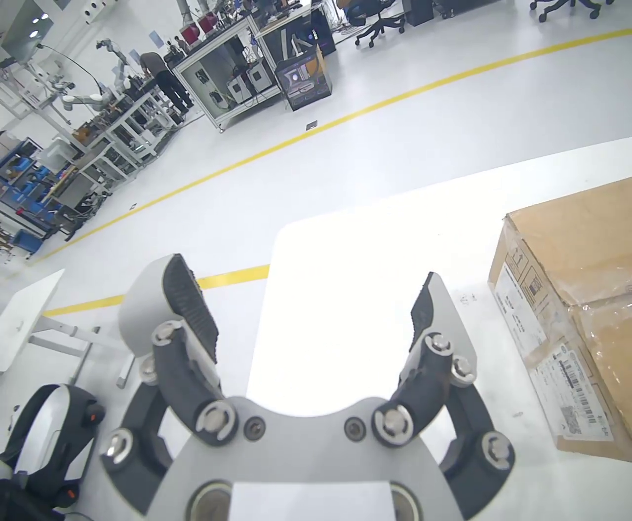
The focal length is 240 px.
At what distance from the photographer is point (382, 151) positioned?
5.283 feet

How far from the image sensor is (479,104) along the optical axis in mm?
1473

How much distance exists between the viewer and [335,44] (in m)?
3.299

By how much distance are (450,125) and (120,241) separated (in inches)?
134.78

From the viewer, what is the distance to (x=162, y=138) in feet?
13.238

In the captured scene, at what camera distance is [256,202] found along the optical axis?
75.85 inches

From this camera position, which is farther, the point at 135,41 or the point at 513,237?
the point at 135,41

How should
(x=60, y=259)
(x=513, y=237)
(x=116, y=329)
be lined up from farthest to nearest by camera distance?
(x=60, y=259)
(x=116, y=329)
(x=513, y=237)

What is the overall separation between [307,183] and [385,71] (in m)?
1.579

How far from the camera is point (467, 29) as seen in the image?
2.076m

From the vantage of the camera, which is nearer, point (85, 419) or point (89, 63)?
point (85, 419)

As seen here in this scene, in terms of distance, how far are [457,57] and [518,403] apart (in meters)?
2.732

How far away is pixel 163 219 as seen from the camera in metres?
2.486

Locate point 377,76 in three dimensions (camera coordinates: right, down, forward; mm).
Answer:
(695, -1840, 2233)

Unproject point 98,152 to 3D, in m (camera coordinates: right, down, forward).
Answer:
(-3.327, -1.758, 3.516)

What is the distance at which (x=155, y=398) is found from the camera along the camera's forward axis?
3.04 inches

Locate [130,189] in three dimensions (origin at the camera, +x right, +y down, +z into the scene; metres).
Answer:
(-2.836, -1.178, 3.637)

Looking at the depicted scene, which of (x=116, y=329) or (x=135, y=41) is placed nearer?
(x=116, y=329)

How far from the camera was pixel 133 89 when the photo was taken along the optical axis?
12.180 feet

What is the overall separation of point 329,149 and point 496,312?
6.030 ft

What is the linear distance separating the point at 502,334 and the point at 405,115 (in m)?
1.913

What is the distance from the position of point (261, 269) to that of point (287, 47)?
244.6cm

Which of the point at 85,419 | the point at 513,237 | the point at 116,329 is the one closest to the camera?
the point at 513,237
